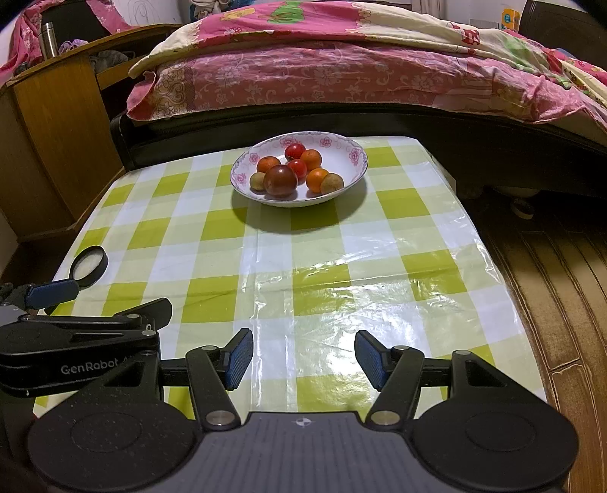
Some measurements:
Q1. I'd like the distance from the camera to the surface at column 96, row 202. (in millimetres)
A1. The camera is 715 millimetres from the surface at column 96, row 202.

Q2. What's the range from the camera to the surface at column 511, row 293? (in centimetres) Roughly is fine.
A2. 53 centimetres.

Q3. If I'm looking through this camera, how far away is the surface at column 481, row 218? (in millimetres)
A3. Maybe 692 millimetres.

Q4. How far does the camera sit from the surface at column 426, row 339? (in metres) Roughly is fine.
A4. 0.22 metres or so.

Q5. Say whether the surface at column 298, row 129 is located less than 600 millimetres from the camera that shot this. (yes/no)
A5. Yes.

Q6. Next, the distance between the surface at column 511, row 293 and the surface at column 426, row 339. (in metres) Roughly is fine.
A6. Roughly 0.49 metres in a straight line.

